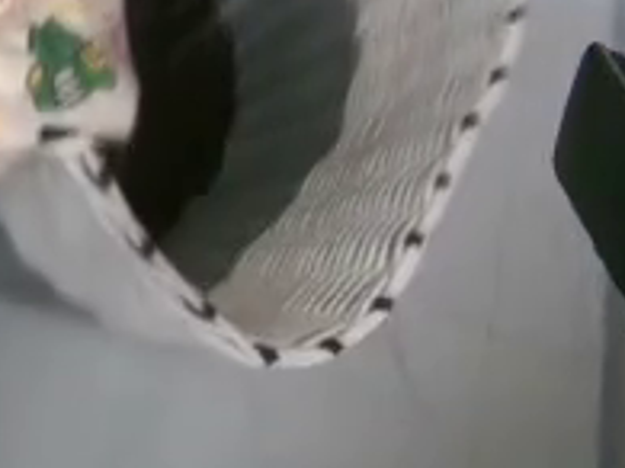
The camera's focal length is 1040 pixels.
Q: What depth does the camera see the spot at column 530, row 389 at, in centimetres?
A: 112.4 centimetres
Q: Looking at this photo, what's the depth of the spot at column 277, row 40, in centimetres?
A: 75.2 centimetres
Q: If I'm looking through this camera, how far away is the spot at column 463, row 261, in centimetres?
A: 110.5 centimetres
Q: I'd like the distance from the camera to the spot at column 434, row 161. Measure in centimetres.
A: 52.4 centimetres
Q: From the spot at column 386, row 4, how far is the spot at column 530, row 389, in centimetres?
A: 57.8 centimetres
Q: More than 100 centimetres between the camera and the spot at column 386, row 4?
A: nope
